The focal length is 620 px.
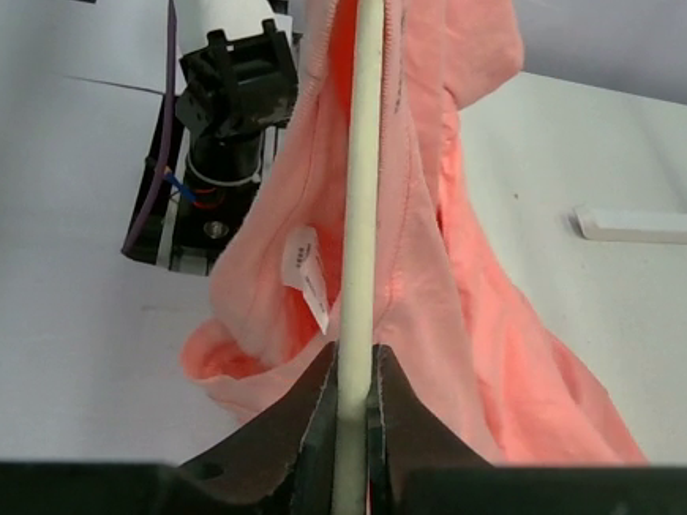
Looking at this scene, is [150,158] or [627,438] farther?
[150,158]

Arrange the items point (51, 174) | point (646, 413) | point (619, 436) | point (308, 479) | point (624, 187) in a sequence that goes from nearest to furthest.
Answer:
point (308, 479)
point (619, 436)
point (646, 413)
point (51, 174)
point (624, 187)

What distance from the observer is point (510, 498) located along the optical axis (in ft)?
0.103

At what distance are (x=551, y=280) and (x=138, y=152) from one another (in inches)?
16.38

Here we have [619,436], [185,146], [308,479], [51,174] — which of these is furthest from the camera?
[185,146]

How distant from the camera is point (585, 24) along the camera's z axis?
2.696 feet

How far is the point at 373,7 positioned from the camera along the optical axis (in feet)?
0.474

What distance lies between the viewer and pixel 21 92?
0.622 metres

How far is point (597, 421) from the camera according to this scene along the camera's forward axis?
0.474 m

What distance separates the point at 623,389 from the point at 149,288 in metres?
0.414

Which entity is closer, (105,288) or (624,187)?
(105,288)

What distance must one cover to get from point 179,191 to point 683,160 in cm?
63.2

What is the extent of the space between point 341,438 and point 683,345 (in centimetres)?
57.9

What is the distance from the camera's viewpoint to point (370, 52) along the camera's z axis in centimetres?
14.1

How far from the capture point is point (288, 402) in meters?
0.104

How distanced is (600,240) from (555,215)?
0.056 m

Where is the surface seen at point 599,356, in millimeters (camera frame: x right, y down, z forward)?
(235, 90, 548)

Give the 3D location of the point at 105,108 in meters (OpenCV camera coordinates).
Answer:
(-0.234, -0.146, 0.631)

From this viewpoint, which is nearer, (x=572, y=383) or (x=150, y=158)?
(x=572, y=383)

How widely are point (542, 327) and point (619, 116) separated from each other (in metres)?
0.431

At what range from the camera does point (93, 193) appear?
558mm

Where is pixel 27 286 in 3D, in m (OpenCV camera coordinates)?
(-0.241, 0.023, 0.486)

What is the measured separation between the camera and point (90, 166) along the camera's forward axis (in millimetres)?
578
